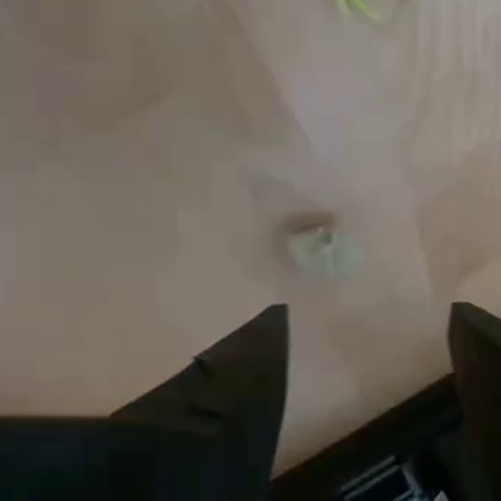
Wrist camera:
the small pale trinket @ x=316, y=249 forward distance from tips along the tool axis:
5.6cm
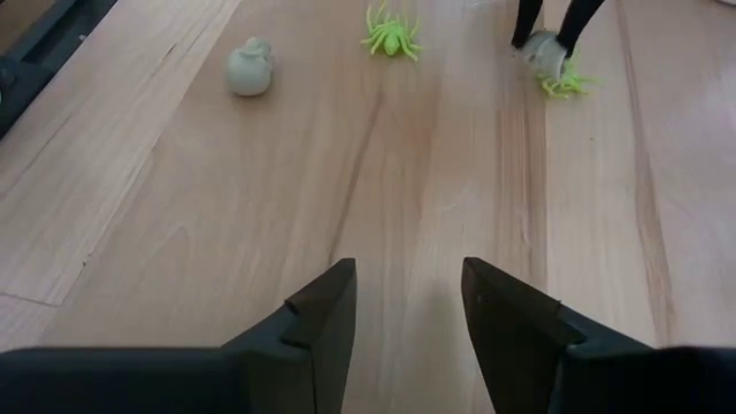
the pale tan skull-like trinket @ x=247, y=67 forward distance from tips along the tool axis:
5.0cm
